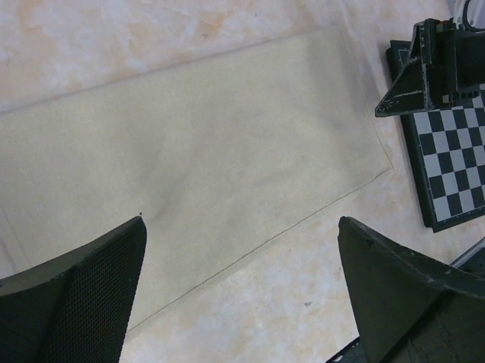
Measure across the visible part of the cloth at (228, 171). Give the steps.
True size ≈ 48.8 cm
Opposite edges: (2, 240), (373, 128)
Size in the image = √((373 - 2)² + (240 - 128)²) = 388 px
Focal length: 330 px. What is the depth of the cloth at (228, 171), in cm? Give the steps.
Distance = focal length · true size / size in the image = 330 · 48.8 / 388 = 41.5 cm
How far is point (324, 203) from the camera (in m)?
0.450
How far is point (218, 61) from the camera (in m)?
0.406
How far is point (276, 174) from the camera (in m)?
0.422
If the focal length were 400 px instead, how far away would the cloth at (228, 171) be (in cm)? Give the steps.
Distance = focal length · true size / size in the image = 400 · 48.8 / 388 = 50.3 cm
